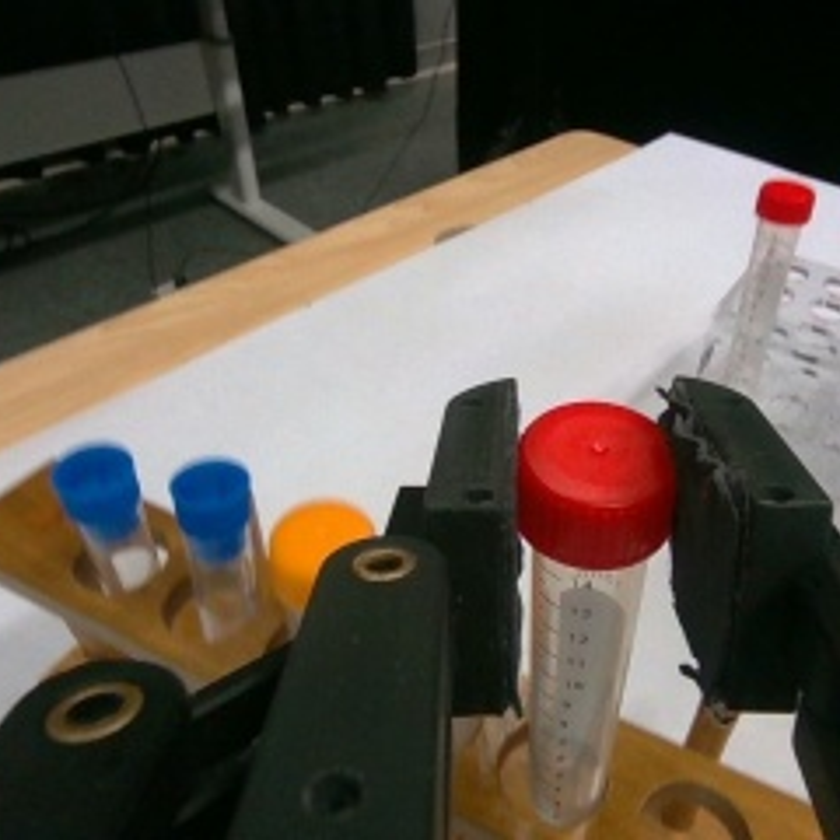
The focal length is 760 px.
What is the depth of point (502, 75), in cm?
149.1
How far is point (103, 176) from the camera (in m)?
1.983
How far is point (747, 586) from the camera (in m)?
0.075
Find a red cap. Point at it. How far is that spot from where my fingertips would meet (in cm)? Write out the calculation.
Where the fingertips would meet: at (586, 471), depth ≈ 11.4 cm
Red cap: at (596, 477), depth ≈ 8.9 cm
Ahead = object depth − fingertip depth = 8.9 − 11.4 = -2.5 cm
Right of the fingertips ≈ -0.1 cm
Down from the fingertips ≈ -0.1 cm
Straight-line distance = √(ahead² + right² + down²) = √((-2.5)² + (-0.1)² + (-0.1)²) = 2.5 cm
